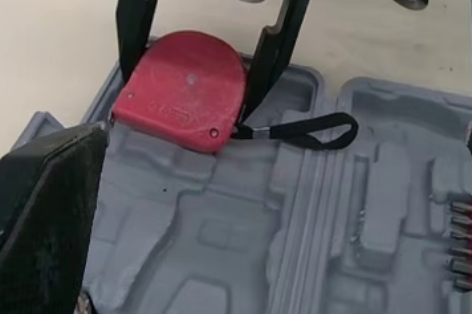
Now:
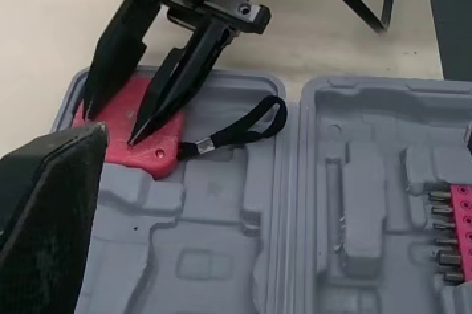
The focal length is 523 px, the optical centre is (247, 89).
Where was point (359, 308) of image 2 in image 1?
[366, 298]
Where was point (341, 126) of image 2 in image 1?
[374, 129]
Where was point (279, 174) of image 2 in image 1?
[307, 161]
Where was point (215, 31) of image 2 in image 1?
moved
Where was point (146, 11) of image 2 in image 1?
moved
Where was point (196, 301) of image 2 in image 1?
[212, 265]
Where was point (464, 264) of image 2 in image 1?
out of view
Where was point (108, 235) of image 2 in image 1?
[138, 191]
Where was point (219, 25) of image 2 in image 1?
moved
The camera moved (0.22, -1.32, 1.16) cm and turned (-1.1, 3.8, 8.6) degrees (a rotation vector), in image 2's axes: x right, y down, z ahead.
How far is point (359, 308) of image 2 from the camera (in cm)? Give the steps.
Same point in image 1: (366, 298)
Lens distortion: small
With the camera's turn undone = (366, 298) rotated by (1.1, -3.8, -8.6) degrees = (358, 266)
Parallax in y = 266 - 308 = -42 px
Pixels from centre = 266 - 89 = 177 px
Depth = (focal length * move down - pixels from centre * move ahead) / parallax = (523 * (-1.32) - 177 * 1.16) / (-42) = (-690.36 - 205.32) / (-42) = -895.68 / (-42) = 21.3 cm
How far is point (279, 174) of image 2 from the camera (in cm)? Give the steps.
Same point in image 1: (307, 161)
Lens distortion: small
With the camera's turn undone = (307, 161) rotated by (1.1, -3.8, -8.6) degrees = (281, 143)
Parallax in y = 143 - 174 = -31 px
Pixels from centre = 143 - 89 = 54 px
Depth = (focal length * move down - pixels from centre * move ahead) / parallax = (523 * (-1.32) - 54 * 1.16) / (-31) = (-690.36 - 62.64) / (-31) = -753 / (-31) = 24.3 cm
